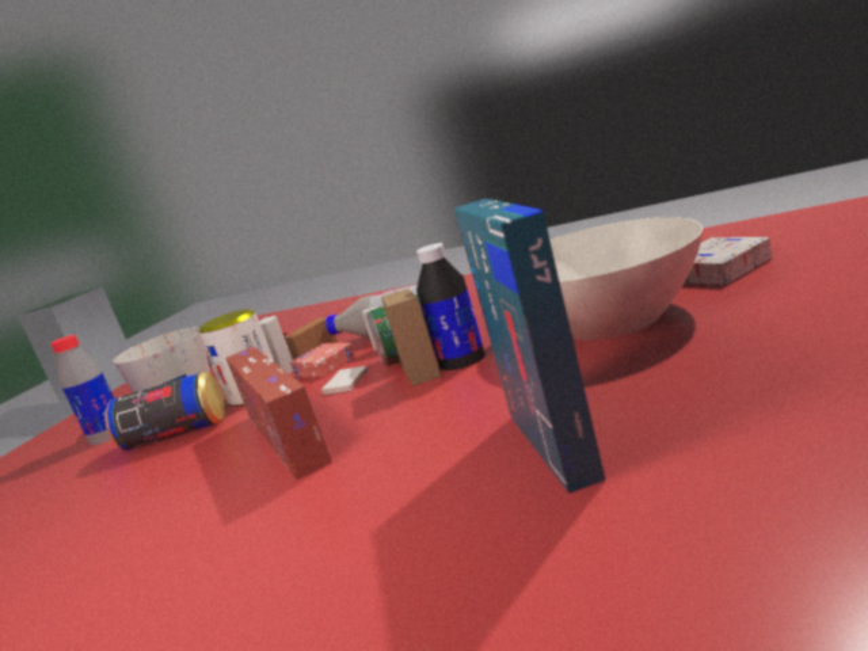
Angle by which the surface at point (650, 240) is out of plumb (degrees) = 26
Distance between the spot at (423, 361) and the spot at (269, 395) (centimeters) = 19.9
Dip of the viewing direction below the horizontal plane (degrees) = 16
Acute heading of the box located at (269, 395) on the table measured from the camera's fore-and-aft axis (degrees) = 23
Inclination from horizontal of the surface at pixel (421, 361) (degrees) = 90
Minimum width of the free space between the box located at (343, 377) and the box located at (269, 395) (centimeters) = 5.1
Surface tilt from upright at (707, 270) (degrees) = 2
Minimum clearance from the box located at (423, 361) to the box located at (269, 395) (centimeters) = 12.9
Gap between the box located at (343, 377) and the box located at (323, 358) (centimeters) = 2.9
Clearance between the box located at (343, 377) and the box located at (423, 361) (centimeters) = 5.8
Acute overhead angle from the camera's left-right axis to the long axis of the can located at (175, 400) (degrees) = 5
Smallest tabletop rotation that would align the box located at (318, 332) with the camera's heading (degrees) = 41
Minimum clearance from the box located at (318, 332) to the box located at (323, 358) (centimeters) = 3.3
